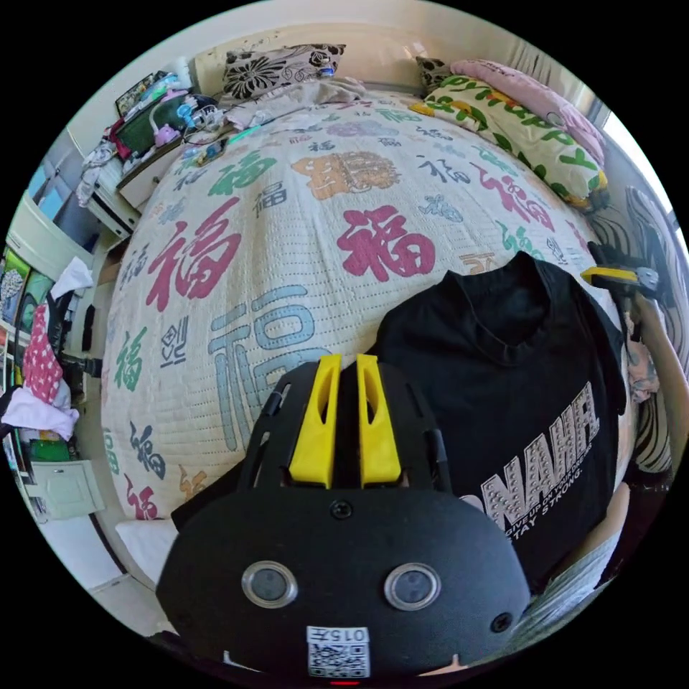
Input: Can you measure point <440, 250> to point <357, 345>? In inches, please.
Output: ~8.8 in.
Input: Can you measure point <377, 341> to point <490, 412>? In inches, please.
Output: ~7.4 in.
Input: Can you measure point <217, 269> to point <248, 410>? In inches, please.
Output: ~9.8 in.
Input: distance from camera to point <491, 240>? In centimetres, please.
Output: ~30.9 cm.
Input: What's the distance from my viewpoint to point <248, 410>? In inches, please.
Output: ~9.4 in.
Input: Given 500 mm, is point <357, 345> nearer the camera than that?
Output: Yep.
